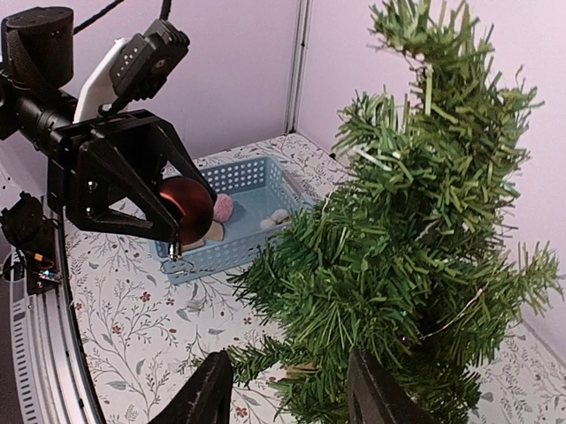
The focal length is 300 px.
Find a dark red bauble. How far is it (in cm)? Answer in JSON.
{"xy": [187, 199], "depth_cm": 18.4}
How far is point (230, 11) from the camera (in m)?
0.62
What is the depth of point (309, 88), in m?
0.84
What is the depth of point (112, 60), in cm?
15.2
